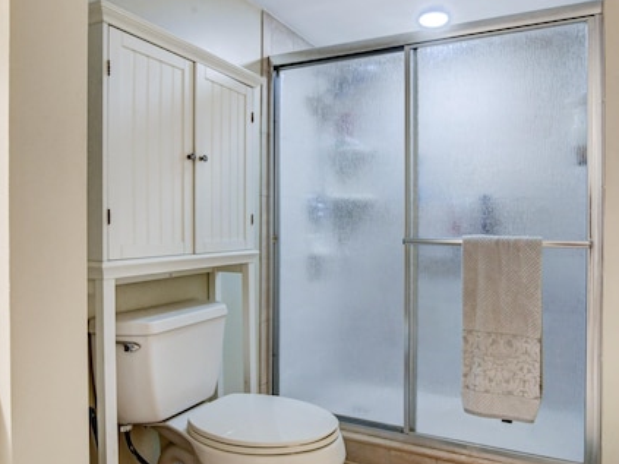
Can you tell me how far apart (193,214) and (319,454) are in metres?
0.90

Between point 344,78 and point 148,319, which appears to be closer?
point 148,319

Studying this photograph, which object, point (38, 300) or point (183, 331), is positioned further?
point (183, 331)

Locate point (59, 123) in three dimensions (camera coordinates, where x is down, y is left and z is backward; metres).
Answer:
(-0.20, 0.45, -0.91)

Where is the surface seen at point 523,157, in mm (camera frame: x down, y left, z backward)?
(-305, -874, -1810)

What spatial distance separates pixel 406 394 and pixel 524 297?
0.71m

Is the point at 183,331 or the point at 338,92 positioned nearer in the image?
the point at 183,331

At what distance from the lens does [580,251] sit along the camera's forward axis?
1.74 metres

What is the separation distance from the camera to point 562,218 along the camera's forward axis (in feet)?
5.75

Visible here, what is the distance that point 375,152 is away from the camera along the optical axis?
7.09 feet

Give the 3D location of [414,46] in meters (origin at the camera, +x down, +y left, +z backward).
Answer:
(-0.83, -0.47, -2.01)

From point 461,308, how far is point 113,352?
131cm

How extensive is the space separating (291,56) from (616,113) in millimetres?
1495

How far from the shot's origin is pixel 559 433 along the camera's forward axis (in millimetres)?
1806

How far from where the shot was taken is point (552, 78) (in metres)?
1.75

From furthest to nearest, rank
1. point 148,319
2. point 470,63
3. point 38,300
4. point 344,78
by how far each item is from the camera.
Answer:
point 344,78
point 470,63
point 148,319
point 38,300

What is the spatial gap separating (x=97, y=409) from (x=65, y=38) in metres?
1.03

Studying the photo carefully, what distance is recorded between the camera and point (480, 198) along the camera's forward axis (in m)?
1.90

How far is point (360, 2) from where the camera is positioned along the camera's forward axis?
91.7 inches

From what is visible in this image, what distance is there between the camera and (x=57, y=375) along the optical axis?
91 cm

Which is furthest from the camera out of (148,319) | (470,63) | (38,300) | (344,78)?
(344,78)

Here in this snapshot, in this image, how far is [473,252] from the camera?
1.85m

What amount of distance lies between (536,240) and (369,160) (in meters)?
0.83
